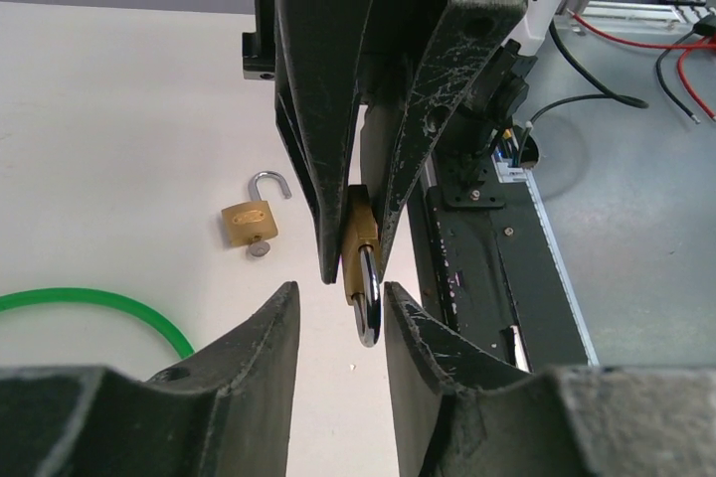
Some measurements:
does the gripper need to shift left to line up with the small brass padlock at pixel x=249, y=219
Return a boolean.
True
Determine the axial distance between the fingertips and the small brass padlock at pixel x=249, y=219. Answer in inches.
8.0 inches.
